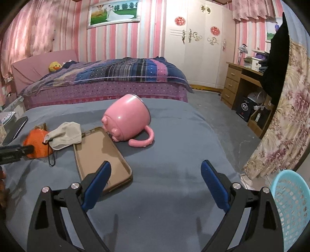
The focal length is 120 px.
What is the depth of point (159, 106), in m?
0.314
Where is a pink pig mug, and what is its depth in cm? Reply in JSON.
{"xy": [128, 120], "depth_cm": 19.5}
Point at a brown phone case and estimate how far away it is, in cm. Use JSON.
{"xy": [100, 153], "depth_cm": 18.8}
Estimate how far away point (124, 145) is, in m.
0.210
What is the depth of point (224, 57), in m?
1.909
